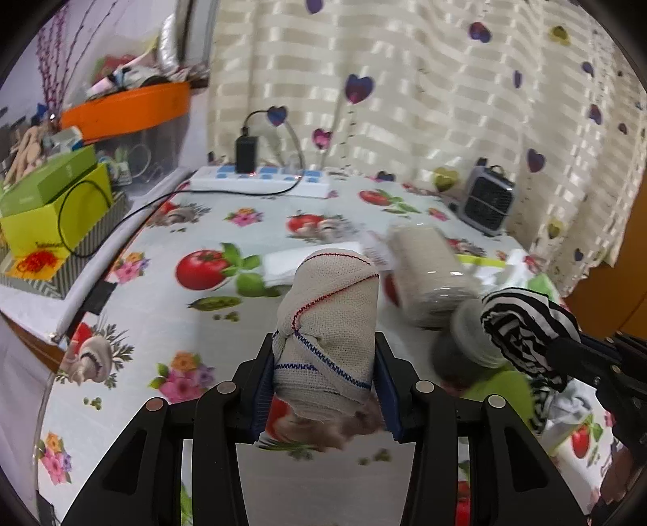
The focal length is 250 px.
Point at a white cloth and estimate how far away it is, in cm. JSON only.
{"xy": [324, 336], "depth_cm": 9.3}
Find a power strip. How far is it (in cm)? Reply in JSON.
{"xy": [268, 179], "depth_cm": 40.9}
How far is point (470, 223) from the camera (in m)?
0.474
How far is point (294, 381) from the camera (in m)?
0.087
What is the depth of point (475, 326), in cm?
18.4
